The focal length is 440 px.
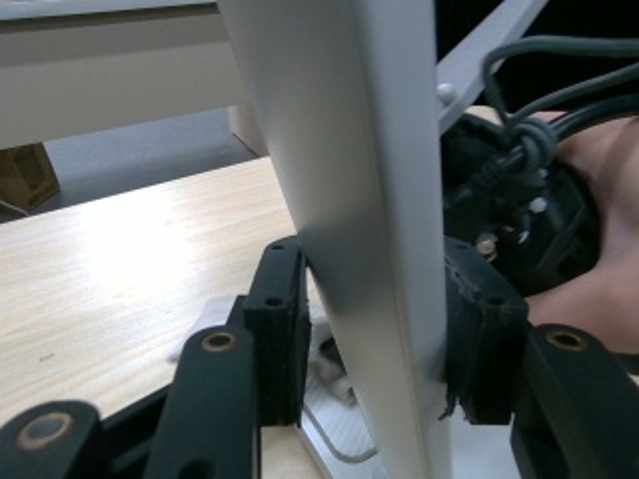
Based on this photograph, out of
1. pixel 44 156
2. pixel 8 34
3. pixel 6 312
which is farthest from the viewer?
pixel 44 156

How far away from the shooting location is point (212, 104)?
1.65m

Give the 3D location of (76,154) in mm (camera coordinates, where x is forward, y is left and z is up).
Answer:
(2160, 1196, 419)

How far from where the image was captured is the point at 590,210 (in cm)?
14.3

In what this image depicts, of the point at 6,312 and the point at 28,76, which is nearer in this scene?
the point at 6,312

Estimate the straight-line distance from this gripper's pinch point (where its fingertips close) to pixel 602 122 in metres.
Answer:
0.09

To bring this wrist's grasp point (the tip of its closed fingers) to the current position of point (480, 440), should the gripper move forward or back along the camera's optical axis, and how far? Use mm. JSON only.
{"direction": "forward", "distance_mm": 102}

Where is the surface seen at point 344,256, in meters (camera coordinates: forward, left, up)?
(0.078, -0.005, -0.003)

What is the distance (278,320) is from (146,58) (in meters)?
1.60

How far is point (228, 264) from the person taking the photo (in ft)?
1.18

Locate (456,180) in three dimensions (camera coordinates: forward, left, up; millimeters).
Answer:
(141, -45, 19)

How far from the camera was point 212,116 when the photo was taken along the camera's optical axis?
8.289 ft

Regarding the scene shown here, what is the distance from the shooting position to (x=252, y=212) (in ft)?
1.40

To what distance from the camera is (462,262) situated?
8.8cm

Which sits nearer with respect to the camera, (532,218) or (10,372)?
(532,218)

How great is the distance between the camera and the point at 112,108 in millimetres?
1490

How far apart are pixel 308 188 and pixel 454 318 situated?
0.121 ft

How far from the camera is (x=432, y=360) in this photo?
0.258 ft

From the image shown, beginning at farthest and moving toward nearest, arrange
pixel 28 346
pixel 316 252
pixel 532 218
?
pixel 28 346 → pixel 532 218 → pixel 316 252

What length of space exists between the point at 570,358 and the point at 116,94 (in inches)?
65.25

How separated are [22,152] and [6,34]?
53.4 cm

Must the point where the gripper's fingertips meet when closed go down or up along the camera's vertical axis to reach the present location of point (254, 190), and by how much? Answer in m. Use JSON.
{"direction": "up", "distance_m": 0.059}

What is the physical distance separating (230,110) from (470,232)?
2.25 meters

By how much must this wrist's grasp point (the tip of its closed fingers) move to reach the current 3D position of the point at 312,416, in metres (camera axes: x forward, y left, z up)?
(0.110, 0.016, -0.083)

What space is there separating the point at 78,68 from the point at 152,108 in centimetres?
25.3

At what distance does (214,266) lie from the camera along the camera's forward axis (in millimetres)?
359

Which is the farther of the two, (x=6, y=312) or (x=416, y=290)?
(x=6, y=312)
